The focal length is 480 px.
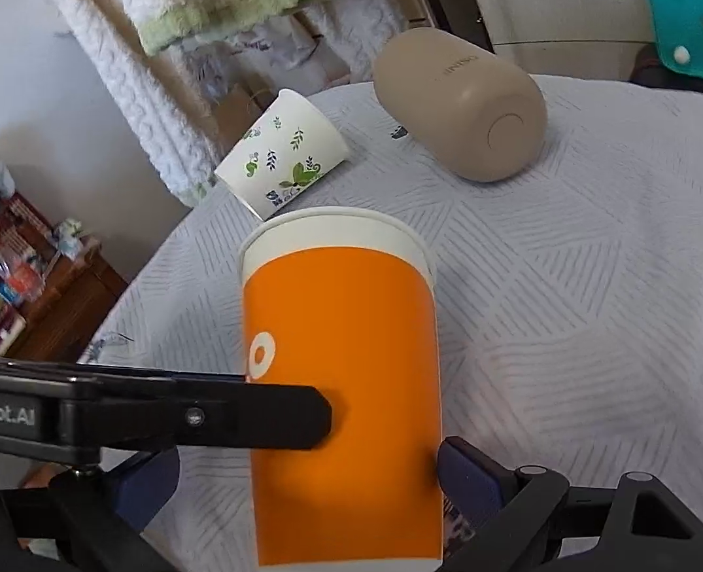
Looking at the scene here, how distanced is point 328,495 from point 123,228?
1.404m

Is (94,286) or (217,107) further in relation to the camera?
(217,107)

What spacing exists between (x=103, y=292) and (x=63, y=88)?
0.648m

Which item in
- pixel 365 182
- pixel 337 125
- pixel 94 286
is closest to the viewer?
pixel 365 182

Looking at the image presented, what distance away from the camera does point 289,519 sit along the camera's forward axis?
11.8 centimetres

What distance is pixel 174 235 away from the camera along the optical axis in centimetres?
38.7

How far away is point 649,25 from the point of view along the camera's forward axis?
2.035 ft

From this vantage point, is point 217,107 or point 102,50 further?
point 217,107

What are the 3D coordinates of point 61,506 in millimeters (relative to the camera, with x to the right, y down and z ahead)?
(-51, 38, 68)

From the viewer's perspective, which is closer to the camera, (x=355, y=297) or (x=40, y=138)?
(x=355, y=297)

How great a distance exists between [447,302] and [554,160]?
122mm

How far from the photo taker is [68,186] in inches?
46.52

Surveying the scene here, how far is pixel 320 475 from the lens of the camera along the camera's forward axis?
0.120 m

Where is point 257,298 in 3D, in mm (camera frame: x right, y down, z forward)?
(-29, 4, 147)

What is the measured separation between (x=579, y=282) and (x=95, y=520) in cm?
21.3

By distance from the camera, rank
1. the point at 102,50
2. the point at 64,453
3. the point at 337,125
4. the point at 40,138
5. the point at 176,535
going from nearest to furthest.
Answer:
the point at 64,453, the point at 176,535, the point at 337,125, the point at 102,50, the point at 40,138

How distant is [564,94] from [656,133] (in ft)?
0.270

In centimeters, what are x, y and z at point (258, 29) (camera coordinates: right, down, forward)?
(-21.5, -64.8, 108.4)

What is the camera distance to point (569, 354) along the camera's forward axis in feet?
0.621

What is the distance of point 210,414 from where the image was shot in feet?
0.370

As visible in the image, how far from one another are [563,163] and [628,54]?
653mm

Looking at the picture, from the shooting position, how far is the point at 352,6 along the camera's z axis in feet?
2.825

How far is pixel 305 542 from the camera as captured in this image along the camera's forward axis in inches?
4.49
